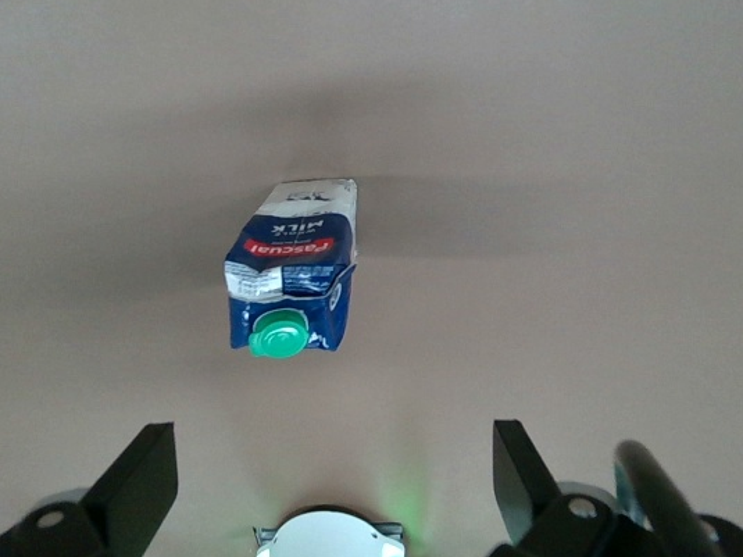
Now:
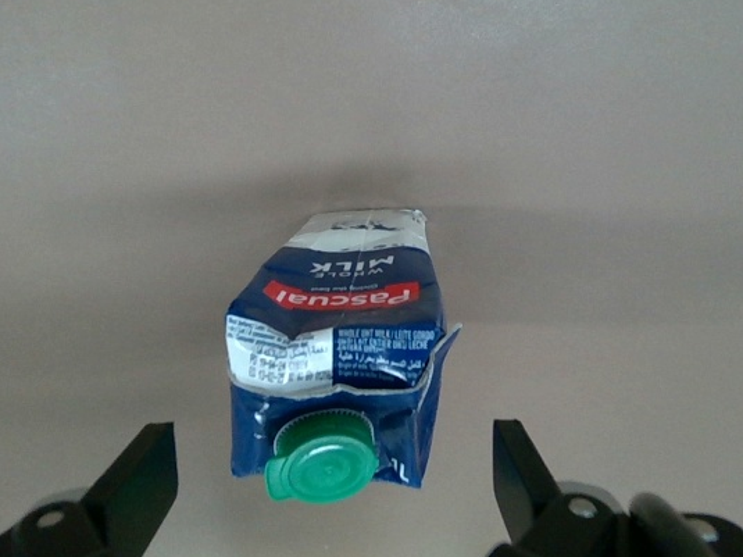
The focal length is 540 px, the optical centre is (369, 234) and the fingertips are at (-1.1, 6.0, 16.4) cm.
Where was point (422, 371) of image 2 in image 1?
[329, 287]
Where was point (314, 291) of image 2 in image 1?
[273, 244]
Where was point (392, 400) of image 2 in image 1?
[314, 302]
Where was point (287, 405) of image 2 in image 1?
[259, 306]
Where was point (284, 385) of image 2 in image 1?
[256, 296]
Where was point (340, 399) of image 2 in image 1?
[287, 303]
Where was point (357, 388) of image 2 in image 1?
[295, 296]
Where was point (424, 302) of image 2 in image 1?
[332, 250]
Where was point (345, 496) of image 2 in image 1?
[292, 354]
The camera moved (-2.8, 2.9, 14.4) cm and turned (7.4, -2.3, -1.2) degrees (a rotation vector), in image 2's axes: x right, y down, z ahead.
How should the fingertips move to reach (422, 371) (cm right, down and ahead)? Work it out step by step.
In image 1: (329, 287)
Lens distortion: small
Corrected for the turn = (329, 287) rotated by (-7.4, 2.3, 1.2) degrees = (348, 358)
Disparity in x = 348 - 422 = -74 px
Pixels from centre = 348 - 369 = -21 px
Depth = (focal length · move right - pixels from centre · move ahead) / disparity = (540 · (-2.8) - (-21) · 14.4) / (-74) = (-1512 - (-302.4)) / (-74) = -1209.6 / (-74) = 16.3 cm
Right of the camera = (x - centre x) · depth / focal length = (422 - 369) · 16.3 / 540 = 1.6 cm
Down from the camera = (y - centre y) · depth / focal length = (371 - 234) · 16.3 / 540 = 4.1 cm
Offset = (right, down, depth) - fingertips = (1.6, 4.1, 16.3) - (-1.1, 6.0, 16.4) = (2.7, -1.9, -0.1) cm
Would the fingertips close on that exact spot? maybe
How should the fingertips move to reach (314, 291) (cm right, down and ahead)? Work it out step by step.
In image 1: (273, 244)
Lens distortion: small
Corrected for the turn = (273, 244) rotated by (-7.4, 2.3, 1.2) degrees = (293, 312)
Disparity in x = 293 - 314 = -21 px
Pixels from centre = 293 - 369 = -76 px
Depth = (focal length · move right - pixels from centre · move ahead) / disparity = (540 · (-2.8) - (-76) · 14.4) / (-21) = (-1512 - (-1094.4)) / (-21) = -417.6 / (-21) = 19.9 cm
Right of the camera = (x - centre x) · depth / focal length = (314 - 369) · 19.9 / 540 = -2.0 cm
Down from the camera = (y - centre y) · depth / focal length = (291 - 234) · 19.9 / 540 = 2.1 cm
Offset = (right, down, depth) - fingertips = (-2.0, 2.1, 19.9) - (-1.1, 6.0, 16.4) = (-0.9, -3.9, 3.5) cm
Would the fingertips close on that exact spot? no
